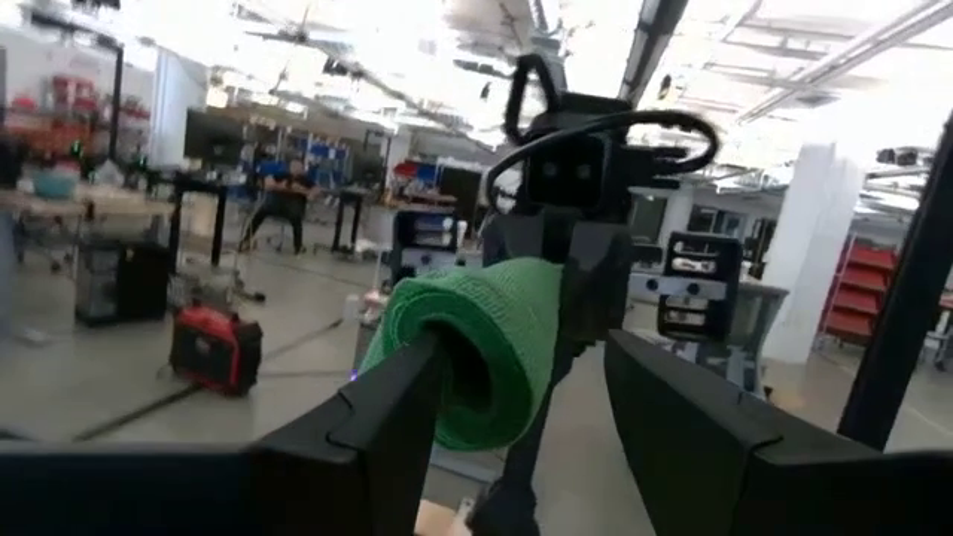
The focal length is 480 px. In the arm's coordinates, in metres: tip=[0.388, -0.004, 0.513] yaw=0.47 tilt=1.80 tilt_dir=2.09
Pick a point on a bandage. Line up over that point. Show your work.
Bandage: pixel (477, 343)
Going straight down, the gripper lands at: (523, 356)
Gap right in the image ≈ -0.011 m
Gap up in the image ≈ -0.004 m
Image right, in the arm's axes = (cos(yaw), sin(yaw)) = (cos(0.47), sin(0.47)) = (0.892, 0.453)
Image up, in the arm's axes = (-sin(yaw), cos(yaw)) = (-0.453, 0.892)
Move = gap right × image right + gap up × image up = -0.011 × (0.892, 0.453) + (-0.004) × (-0.453, 0.892) = (-0.008, -0.009) m
Goal = tip + move = (0.388, -0.004) + (-0.008, -0.009) = (0.380, -0.013) m
Length of the move = √((-0.008)² + (-0.009)²) = 0.012 m
Lined up already (within 0.02 m)? 0.012 < 0.02, so yes
